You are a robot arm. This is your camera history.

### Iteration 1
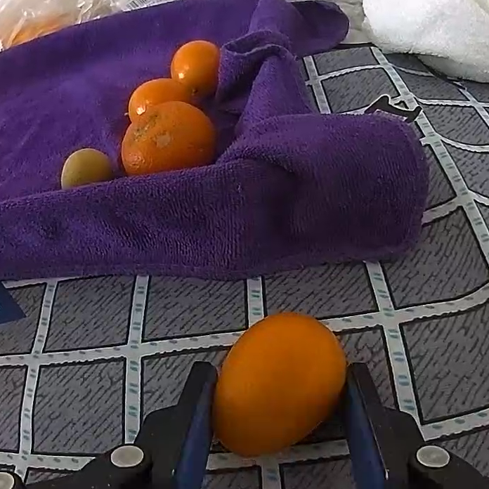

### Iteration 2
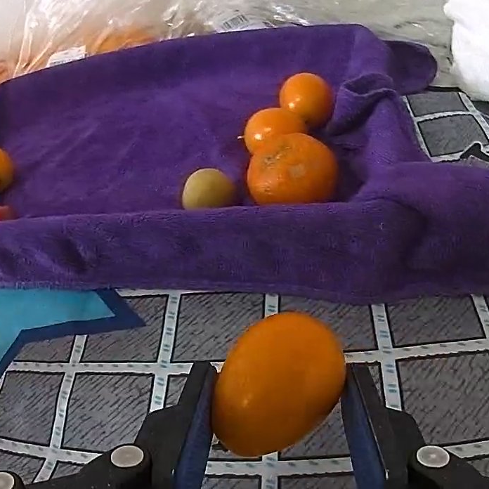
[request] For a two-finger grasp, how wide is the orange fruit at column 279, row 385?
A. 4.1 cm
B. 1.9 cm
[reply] A
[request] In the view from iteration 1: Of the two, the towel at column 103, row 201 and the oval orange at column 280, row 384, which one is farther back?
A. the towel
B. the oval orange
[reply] A
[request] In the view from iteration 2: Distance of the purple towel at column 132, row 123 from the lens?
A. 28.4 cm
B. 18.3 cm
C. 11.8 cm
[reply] A
